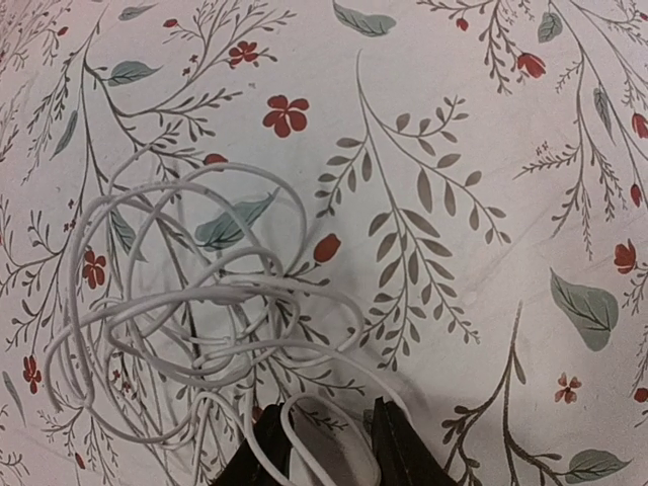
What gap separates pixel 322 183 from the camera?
107 millimetres

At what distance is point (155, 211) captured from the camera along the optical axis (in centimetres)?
11.2

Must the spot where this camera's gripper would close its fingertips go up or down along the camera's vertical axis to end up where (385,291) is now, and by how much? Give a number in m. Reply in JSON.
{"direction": "up", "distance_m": 0.037}

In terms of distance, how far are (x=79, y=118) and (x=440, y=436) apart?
197mm

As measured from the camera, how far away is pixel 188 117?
0.12m

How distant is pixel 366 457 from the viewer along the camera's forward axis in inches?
3.69

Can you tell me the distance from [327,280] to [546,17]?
0.14 meters

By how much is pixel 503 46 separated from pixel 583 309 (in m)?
0.10

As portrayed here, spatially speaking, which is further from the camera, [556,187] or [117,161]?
[117,161]

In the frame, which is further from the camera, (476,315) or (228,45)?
(228,45)

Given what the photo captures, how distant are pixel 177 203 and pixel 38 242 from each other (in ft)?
0.28

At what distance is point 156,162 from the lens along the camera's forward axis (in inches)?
4.62

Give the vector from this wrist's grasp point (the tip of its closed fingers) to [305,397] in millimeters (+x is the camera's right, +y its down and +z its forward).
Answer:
(-8, -4, 5)

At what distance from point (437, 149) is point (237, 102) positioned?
0.07 meters

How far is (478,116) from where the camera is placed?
4.02 inches

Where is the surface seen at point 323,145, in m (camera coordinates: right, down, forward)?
(-0.001, -0.031, 0.108)

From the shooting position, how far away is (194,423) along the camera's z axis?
0.10 meters

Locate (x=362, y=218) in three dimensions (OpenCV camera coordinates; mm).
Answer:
(11, -7, 104)

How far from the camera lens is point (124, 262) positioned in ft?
0.38

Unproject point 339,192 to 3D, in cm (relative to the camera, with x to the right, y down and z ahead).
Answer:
(0.4, -1.5, 10.6)

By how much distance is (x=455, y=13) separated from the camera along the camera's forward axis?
0.356ft

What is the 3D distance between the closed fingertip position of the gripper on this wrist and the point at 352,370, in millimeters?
16

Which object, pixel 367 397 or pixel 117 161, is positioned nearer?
pixel 367 397

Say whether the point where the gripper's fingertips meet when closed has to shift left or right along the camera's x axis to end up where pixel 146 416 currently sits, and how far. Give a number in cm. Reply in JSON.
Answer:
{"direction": "left", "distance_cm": 6.8}

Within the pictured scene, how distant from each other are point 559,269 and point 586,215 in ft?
0.07
